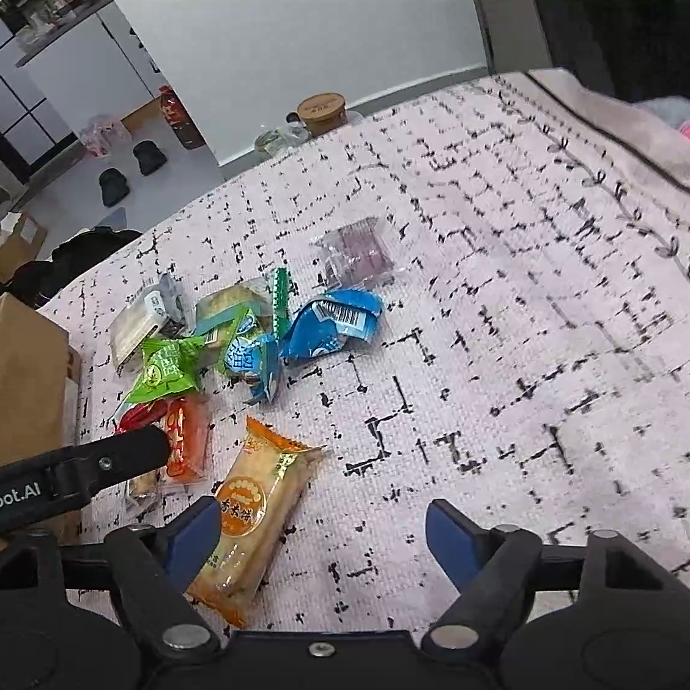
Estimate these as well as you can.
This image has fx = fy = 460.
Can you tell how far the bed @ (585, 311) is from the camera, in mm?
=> ~212 mm
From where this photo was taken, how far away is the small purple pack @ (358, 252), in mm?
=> ~263 mm
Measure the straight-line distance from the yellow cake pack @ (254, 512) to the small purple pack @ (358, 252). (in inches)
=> ~6.3 in
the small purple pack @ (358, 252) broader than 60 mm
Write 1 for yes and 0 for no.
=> 0
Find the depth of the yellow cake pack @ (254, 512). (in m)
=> ~0.211 m
